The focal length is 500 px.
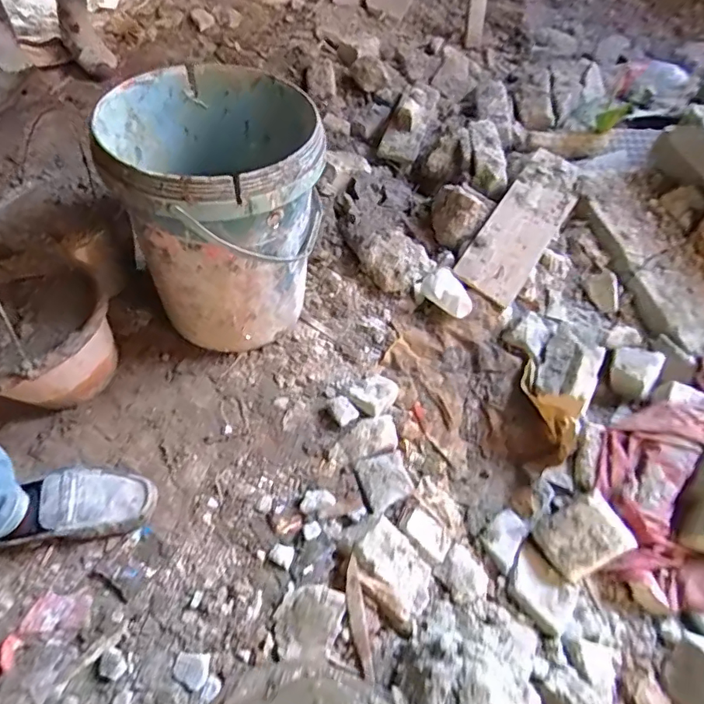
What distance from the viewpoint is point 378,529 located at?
0.724m

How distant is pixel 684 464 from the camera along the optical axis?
0.771 m

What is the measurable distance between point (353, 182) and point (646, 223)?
0.617 metres

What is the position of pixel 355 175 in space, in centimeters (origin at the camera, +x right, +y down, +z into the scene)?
(0.8, -40.9, 116.7)

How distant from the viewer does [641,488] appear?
2.520 ft

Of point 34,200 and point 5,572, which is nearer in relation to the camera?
point 5,572

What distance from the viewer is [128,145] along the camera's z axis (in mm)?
777

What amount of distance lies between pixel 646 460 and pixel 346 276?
62.7 centimetres

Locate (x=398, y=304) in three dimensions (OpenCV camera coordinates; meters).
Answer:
(0.093, -0.095, 1.016)

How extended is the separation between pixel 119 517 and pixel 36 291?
1.223 feet

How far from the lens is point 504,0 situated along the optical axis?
173.4 cm

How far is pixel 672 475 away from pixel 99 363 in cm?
90.7

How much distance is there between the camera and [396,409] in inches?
33.87

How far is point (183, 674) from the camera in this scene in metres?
0.655

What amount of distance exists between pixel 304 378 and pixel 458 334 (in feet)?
0.974

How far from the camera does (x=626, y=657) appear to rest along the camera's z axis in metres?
0.699

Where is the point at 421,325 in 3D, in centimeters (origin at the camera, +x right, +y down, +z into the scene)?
(13.3, -5.0, 96.6)

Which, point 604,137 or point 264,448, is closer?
point 264,448

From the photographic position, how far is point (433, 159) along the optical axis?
1154 millimetres

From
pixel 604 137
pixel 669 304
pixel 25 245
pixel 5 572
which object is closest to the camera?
pixel 5 572

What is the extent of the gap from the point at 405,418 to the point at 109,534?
0.490m

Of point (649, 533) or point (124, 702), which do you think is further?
point (649, 533)

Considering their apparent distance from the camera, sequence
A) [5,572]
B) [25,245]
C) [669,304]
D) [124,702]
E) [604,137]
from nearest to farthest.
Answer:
1. [124,702]
2. [5,572]
3. [25,245]
4. [669,304]
5. [604,137]
